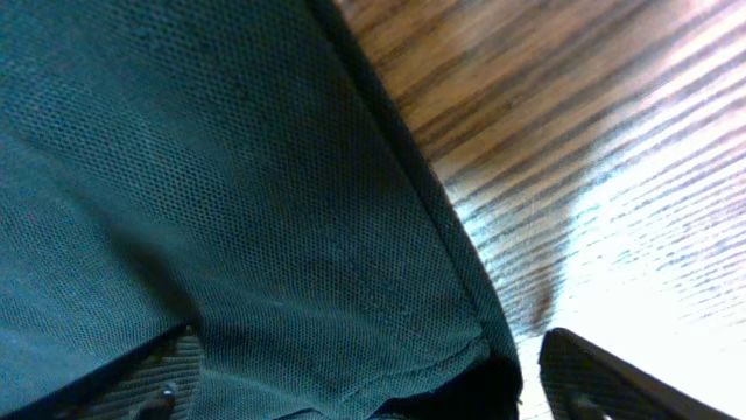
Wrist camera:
**Distance, please: fingertips to the fabric near [224, 204]. Tell me briefly.**
Distance from the fingertips to the fabric near [224, 204]: 5.0 centimeters.

